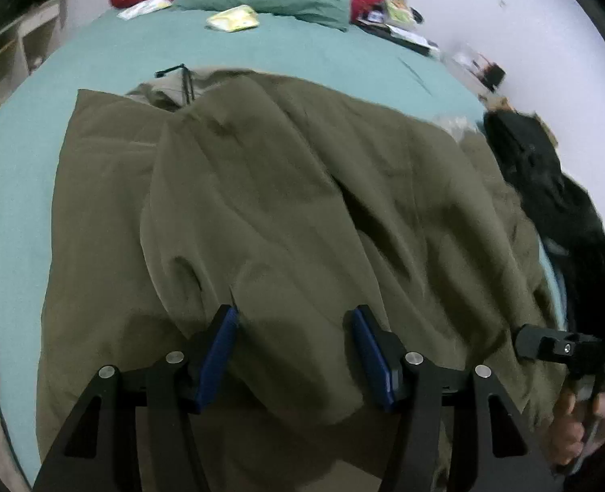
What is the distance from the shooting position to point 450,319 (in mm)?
134

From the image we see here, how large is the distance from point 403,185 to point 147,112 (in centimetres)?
22.3

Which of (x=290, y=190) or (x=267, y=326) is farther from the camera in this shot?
(x=290, y=190)

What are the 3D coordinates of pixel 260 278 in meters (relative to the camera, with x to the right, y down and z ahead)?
(-0.019, 0.015, 0.112)

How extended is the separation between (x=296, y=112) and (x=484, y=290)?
167 mm

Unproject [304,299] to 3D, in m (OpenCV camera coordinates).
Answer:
(0.001, 0.024, 0.110)

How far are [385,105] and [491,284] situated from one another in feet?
1.078

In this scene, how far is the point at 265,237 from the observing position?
0.122 m

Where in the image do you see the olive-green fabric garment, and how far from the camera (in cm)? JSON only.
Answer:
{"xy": [297, 206], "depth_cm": 12.7}

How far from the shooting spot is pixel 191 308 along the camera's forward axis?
113 mm

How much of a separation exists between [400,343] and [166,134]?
18.1 cm

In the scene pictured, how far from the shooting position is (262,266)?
0.115 metres

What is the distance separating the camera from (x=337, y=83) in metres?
0.330

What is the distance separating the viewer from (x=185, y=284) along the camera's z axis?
116mm

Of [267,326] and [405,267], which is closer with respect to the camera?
[267,326]

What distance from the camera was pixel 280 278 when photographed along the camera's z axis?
0.113 metres

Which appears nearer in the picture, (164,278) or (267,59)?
(164,278)

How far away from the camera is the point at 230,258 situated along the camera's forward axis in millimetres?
117
